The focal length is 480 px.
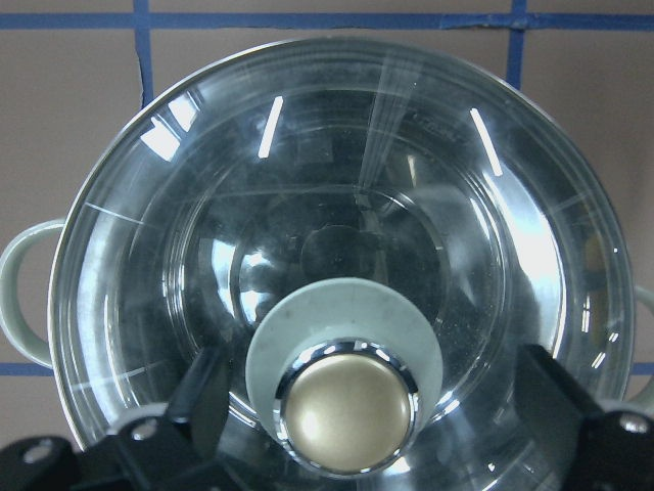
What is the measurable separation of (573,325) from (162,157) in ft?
0.605

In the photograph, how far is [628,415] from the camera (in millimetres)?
102

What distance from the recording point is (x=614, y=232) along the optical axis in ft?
0.613

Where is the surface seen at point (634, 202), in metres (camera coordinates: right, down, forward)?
(0.203, -0.028, 0.323)

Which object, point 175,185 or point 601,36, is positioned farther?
point 601,36

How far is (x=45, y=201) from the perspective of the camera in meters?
0.324

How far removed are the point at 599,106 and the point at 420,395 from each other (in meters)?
0.262

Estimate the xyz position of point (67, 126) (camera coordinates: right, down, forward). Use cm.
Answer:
(-17.7, -7.8, 31.6)

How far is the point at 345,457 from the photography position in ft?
0.461

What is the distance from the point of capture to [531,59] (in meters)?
0.308

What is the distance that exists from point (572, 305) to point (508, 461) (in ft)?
0.242

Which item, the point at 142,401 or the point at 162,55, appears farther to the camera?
the point at 162,55

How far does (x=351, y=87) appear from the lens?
0.636 feet

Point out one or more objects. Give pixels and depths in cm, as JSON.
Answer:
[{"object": "beige knob", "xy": [348, 408], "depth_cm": 13.9}]

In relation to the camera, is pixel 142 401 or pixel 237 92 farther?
pixel 142 401

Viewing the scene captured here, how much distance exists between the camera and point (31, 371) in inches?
13.51

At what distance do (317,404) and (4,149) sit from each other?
0.302 meters

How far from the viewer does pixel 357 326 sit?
145 millimetres
